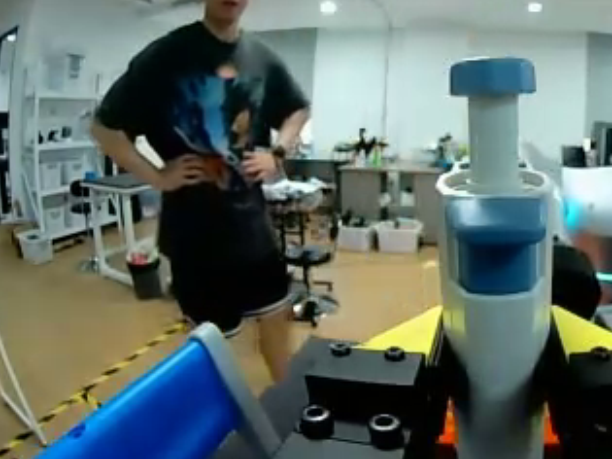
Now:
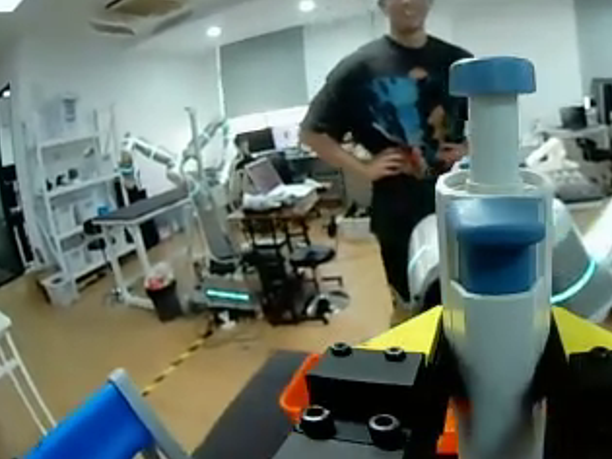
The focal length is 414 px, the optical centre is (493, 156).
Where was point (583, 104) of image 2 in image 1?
[583, 145]
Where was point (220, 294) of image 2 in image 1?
hidden
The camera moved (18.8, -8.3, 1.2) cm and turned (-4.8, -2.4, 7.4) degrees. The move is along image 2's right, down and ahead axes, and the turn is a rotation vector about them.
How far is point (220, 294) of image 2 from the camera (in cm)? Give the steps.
Match in image 1: hidden, so can't triangulate
Depth ≈ 219.7 cm
